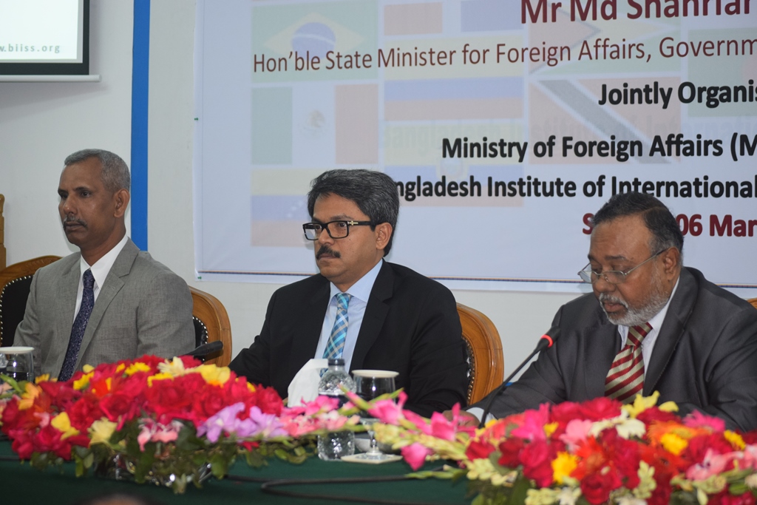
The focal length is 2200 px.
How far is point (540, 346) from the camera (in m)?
4.070
